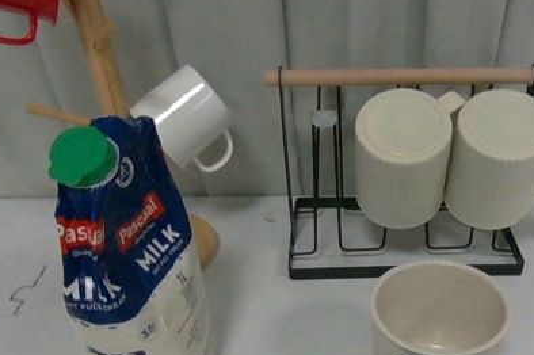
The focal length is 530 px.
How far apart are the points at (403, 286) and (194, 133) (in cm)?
24.0
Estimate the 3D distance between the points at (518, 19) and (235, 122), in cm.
27.6
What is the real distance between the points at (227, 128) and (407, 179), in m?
0.186
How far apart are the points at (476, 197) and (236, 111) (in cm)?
23.8
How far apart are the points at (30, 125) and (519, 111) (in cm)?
42.0
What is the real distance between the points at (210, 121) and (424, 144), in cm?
20.4
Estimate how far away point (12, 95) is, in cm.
52.2
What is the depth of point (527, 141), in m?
0.424
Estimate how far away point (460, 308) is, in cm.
39.7
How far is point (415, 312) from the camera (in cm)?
40.6
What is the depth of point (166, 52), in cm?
49.7
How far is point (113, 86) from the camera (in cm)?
43.2
